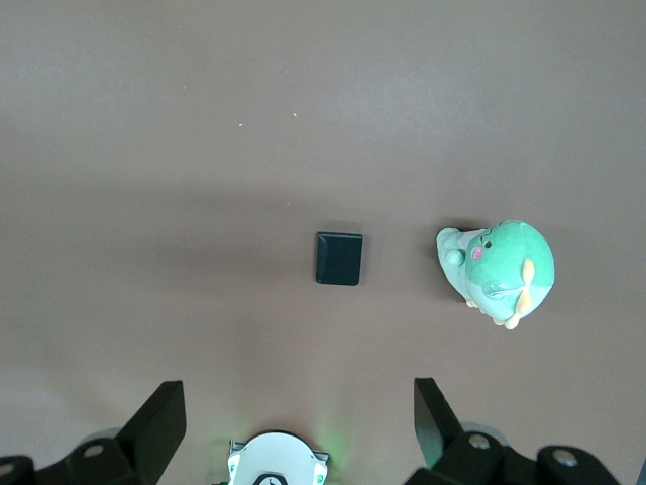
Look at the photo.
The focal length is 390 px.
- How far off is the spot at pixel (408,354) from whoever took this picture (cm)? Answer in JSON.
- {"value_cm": 67.9}
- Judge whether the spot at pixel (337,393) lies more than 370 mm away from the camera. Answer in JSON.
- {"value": true}
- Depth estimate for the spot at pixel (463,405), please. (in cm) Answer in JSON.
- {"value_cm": 70.2}
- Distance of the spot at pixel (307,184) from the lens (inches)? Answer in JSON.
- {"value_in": 24.1}
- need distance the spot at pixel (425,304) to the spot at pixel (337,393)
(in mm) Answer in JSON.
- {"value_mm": 228}
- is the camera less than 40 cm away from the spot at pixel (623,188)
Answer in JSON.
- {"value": false}
